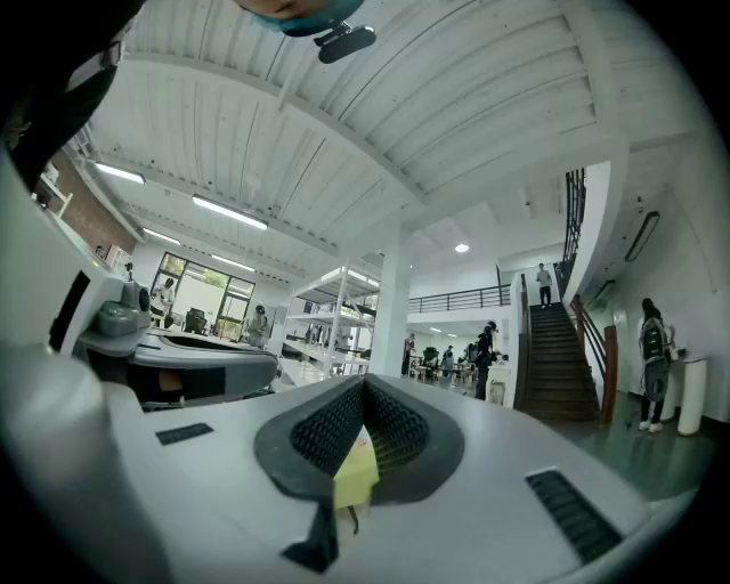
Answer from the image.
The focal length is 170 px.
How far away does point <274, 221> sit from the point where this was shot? 2.61m.
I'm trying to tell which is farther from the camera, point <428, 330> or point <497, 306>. Point <428, 330>.
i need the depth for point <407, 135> 1.17m.
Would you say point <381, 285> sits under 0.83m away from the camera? No.
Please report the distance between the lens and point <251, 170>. 1.70m.
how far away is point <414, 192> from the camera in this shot 1.62m.
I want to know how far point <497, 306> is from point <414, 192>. 5.22m.
